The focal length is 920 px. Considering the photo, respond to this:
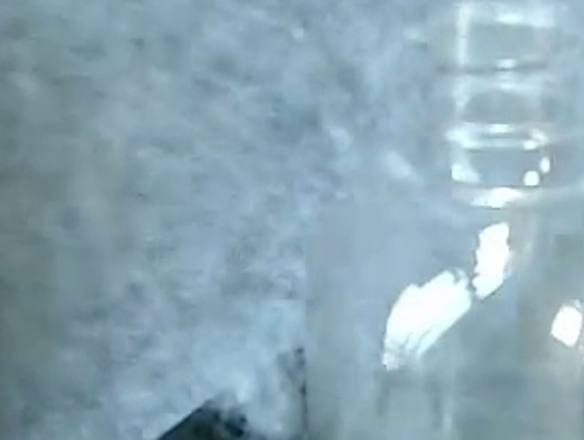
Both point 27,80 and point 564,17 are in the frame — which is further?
point 27,80

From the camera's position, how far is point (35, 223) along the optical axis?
0.15 metres

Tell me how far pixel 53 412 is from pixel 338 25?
0.282 feet

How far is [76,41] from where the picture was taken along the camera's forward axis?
13.9 cm

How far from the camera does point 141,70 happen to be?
0.14 metres

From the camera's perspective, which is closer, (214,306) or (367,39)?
(367,39)

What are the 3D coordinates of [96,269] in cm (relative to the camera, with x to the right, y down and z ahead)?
(-3.2, 0.8, 15.3)

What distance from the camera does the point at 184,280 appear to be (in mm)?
151

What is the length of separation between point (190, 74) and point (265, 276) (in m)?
0.03

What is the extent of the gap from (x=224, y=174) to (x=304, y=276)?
0.067 ft

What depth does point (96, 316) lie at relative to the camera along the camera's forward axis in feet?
0.52

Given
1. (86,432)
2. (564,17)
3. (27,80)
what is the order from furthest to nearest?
(86,432) > (27,80) > (564,17)

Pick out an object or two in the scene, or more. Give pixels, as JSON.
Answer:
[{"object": "clear bottle", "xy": [499, 337]}]

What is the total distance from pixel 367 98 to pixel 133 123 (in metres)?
0.04

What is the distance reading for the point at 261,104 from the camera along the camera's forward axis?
0.448 feet

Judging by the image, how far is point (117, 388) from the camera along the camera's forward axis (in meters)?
0.16

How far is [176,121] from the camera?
0.14 metres

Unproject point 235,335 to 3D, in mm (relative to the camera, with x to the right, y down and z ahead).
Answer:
(-9, 19, 152)
